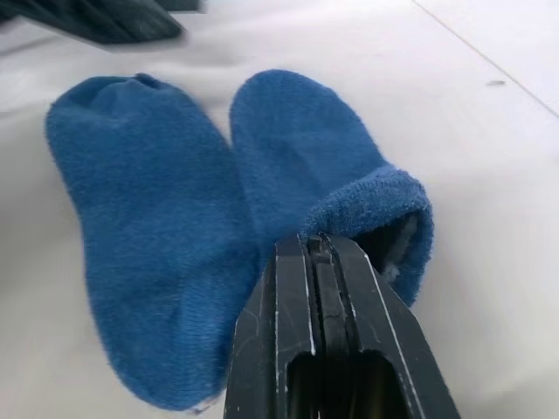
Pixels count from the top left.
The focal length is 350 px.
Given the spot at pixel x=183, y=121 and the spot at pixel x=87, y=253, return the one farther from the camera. Looks like the spot at pixel x=183, y=121.
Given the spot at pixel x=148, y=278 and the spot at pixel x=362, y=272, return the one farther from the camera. Looks like the spot at pixel x=148, y=278.
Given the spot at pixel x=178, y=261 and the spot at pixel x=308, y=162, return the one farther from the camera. Looks like the spot at pixel x=308, y=162.
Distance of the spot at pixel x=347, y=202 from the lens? 96 mm from the camera.
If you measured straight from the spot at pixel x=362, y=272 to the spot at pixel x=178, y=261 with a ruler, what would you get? My estimate is 57 mm.
